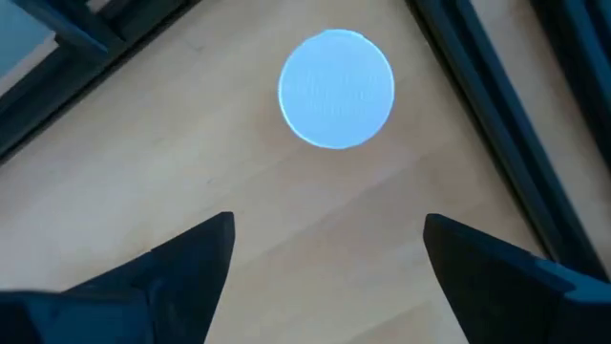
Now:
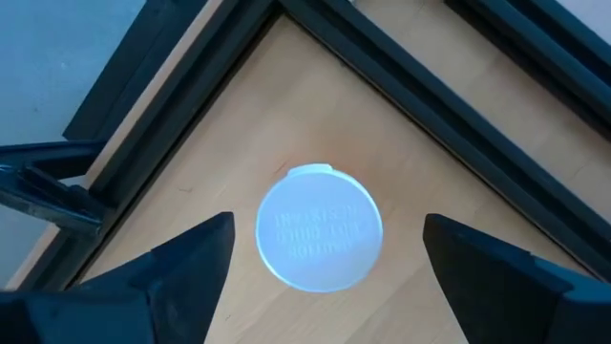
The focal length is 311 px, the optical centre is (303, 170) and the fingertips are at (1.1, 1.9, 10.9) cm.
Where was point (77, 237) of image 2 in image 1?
[76, 59]
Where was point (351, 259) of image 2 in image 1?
[358, 124]
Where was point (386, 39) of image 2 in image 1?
out of view
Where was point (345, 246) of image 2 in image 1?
[355, 112]
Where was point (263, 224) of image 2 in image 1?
[288, 74]
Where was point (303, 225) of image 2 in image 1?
[326, 82]
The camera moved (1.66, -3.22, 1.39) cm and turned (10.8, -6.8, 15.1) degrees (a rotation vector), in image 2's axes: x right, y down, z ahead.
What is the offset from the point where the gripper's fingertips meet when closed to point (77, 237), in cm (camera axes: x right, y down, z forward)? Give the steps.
Same point in image 1: (76, 59)
Lens distortion: small
Corrected for the turn = (76, 59) rotated by (-10.8, 6.8, -15.1) degrees = (122, 178)
Parallax in y = 178 - 237 = -59 px
Pixels from centre = 178 - 170 = 8 px
Depth = (focal length * move down - pixels from centre * move ahead) / parallax = (311 * (-3.22) - 8 * 1.39) / (-59) = (-1001.42 - 11.12) / (-59) = -1012.54 / (-59) = 17.2 cm
Right of the camera ≈ -12.7 cm
Down from the camera ≈ 3.7 cm
From the fingertips = (right, down, depth) - fingertips = (-12.7, 3.7, 17.2) - (1.1, 1.9, 10.9) = (-13.8, 1.8, 6.3) cm
Between the fingers? no
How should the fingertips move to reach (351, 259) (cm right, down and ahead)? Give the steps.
Same point in image 1: (358, 124)
Lens distortion: small
Corrected for the turn = (358, 124) rotated by (-10.8, 6.8, -15.1) degrees = (389, 164)
Parallax in y = 164 - 259 = -95 px
Pixels from centre = 164 - 170 = -6 px
Depth = (focal length * move down - pixels from centre * move ahead) / parallax = (311 * (-3.22) - (-6) * 1.39) / (-95) = (-1001.42 - (-8.34)) / (-95) = -993.08 / (-95) = 10.5 cm
Right of the camera = (x - centre x) * depth / focal length = (351 - 303) * 10.5 / 311 = 1.6 cm
Down from the camera = (y - centre y) * depth / focal length = (259 - 170) * 10.5 / 311 = 3.0 cm
From the fingertips = (right, down, depth) - fingertips = (1.6, 3.0, 10.5) - (1.1, 1.9, 10.9) = (0.5, 1.1, -0.4) cm
Between the fingers? yes
